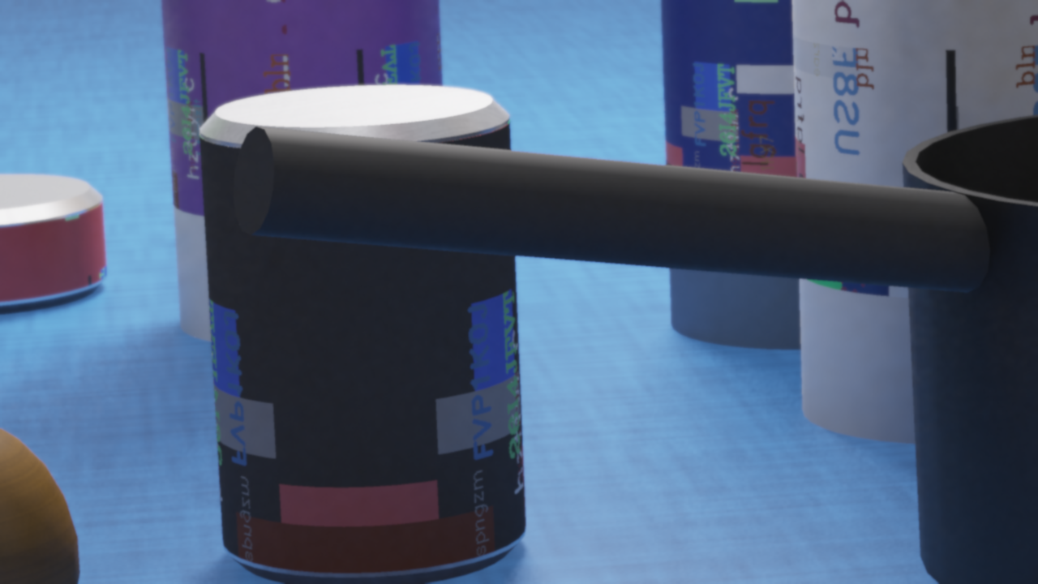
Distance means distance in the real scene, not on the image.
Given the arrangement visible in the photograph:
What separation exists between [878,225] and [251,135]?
0.464 feet

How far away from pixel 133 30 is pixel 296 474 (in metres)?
1.135

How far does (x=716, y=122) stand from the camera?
1080mm

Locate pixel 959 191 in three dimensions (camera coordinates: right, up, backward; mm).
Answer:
(97, 22, -791)

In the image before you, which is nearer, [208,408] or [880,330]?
[880,330]

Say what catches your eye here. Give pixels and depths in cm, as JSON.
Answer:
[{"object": "can", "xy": [362, 368], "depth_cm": 82.8}]

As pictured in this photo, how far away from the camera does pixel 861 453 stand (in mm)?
954

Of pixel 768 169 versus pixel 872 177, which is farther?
pixel 768 169

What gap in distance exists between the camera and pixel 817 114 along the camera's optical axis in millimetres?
965

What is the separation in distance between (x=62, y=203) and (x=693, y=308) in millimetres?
227

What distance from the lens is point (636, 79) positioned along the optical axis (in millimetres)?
1678

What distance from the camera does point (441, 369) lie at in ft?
2.736

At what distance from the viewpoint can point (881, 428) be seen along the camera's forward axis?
0.965m

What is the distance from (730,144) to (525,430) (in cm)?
13.3

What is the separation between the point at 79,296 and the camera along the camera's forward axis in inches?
47.25

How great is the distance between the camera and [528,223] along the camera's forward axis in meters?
0.736

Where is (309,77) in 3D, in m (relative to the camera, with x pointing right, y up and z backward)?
(-0.064, 0.066, -1.099)

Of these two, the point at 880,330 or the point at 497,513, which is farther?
the point at 880,330
